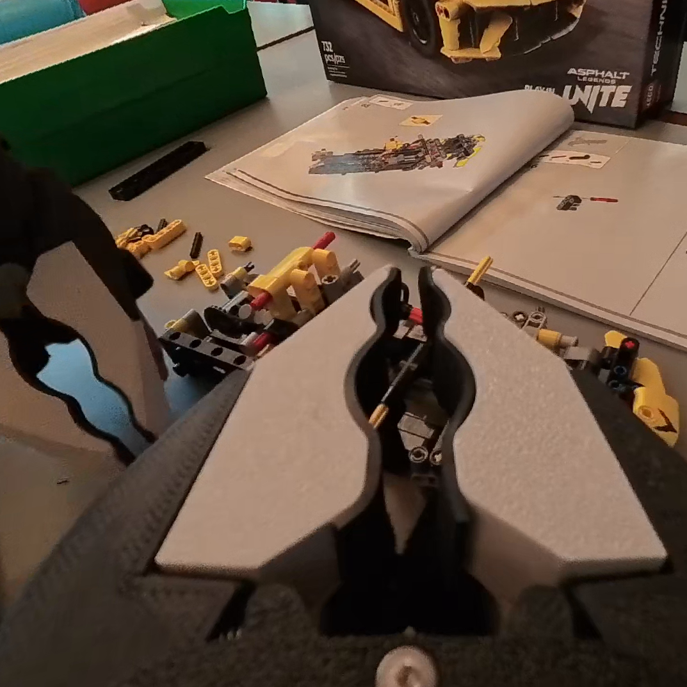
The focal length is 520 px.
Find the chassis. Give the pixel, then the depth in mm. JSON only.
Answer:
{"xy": [267, 303], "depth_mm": 225}

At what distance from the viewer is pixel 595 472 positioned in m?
0.072

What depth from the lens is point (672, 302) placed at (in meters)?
0.237

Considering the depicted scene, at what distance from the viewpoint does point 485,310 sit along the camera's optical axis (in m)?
0.109

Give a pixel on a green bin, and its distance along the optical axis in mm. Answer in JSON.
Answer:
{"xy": [121, 97], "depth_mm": 530}

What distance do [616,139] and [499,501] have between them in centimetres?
38.6

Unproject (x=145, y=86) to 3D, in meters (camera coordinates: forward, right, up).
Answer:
(0.537, -0.192, 0.258)

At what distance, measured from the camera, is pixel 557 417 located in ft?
0.268

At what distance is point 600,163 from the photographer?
0.336 meters

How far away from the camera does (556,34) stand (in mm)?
372

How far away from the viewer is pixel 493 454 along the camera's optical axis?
0.077 meters

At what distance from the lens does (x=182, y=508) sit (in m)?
0.076

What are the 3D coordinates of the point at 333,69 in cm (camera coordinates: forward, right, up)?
(59.9, -0.9, 32.3)

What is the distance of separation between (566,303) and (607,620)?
224 millimetres
